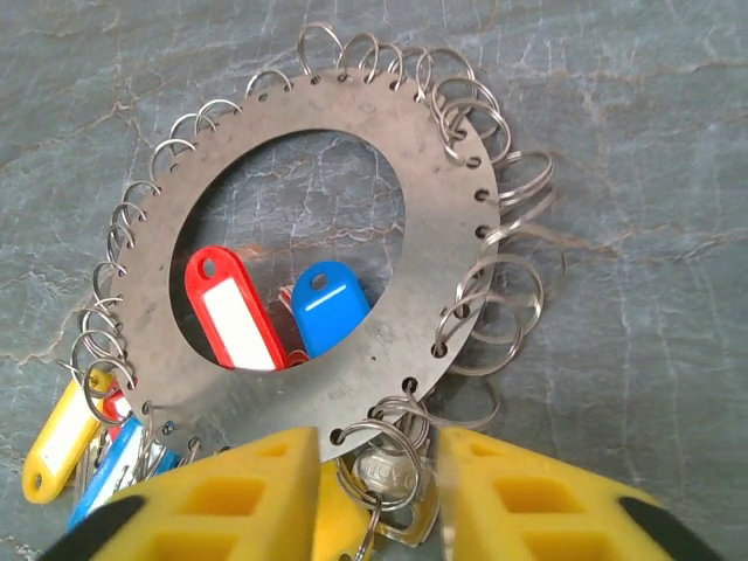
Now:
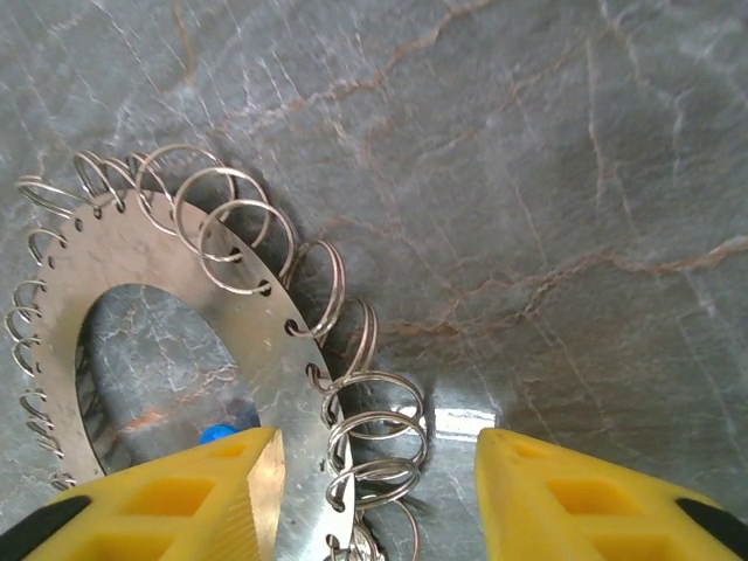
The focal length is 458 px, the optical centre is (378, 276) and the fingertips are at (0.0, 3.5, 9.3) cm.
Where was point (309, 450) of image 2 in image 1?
[437, 297]
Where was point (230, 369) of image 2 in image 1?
[369, 232]
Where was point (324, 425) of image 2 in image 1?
[458, 285]
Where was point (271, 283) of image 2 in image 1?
[482, 162]
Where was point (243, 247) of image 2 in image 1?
[472, 132]
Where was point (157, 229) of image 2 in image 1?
[394, 101]
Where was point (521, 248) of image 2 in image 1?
[702, 211]
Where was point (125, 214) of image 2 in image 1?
[369, 85]
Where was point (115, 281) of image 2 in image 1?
[320, 124]
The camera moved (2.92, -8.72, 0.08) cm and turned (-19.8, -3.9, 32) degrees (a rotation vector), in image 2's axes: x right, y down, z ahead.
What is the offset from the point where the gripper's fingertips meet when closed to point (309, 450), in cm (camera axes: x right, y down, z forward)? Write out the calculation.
In image 1: (437, 297)
Lens distortion: small
Without the rotation = (437, 297) rotated by (19.8, 3.9, -32) degrees = (429, 95)
Parallax in y = 95 − 450 = -355 px
Pixels from centre = 95 − 276 = -181 px
Depth = (focal length × move down − pixels from centre × move ahead) ÷ parallax = (458 × (-8.72) − (-181) × 0.08) ÷ (-355) = (-3993.76 − (-14.48)) ÷ (-355) = -3979.28 ÷ (-355) = 11.2 cm
Right of the camera = (x − centre x) × depth ÷ focal length = (309 − 378) × 11.2 ÷ 458 = -1.7 cm
Down from the camera = (y − centre y) × depth ÷ focal length = (450 − 276) × 11.2 ÷ 458 = 4.3 cm
Offset = (right, down, depth) − fingertips = (-1.7, 4.3, 11.2) − (0.0, 3.5, 9.3) = (-1.7, 0.8, 1.9) cm
If I closed now, would that point be between the fingertips? maybe
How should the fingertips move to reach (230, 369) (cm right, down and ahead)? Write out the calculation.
In image 1: (369, 232)
Lens distortion: small
Without the rotation = (369, 232) rotated by (19.8, 3.9, -32) degrees = (329, 73)
Parallax in y = 73 − 369 = -296 px
Pixels from centre = 73 − 276 = -203 px
Depth = (focal length × move down − pixels from centre × move ahead) ÷ parallax = (458 × (-8.72) − (-203) × 0.08) ÷ (-296) = (-3993.76 − (-16.24)) ÷ (-296) = -3977.52 ÷ (-296) = 13.4 cm
Right of the camera = (x − centre x) × depth ÷ focal length = (230 − 378) × 13.4 ÷ 458 = -4.3 cm
Down from the camera = (y − centre y) × depth ÷ focal length = (369 − 276) × 13.4 ÷ 458 = 2.7 cm
Offset = (right, down, depth) − fingertips = (-4.3, 2.7, 13.4) − (0.0, 3.5, 9.3) = (-4.3, -0.8, 4.1) cm
If I closed now, would that point be between the fingertips? no
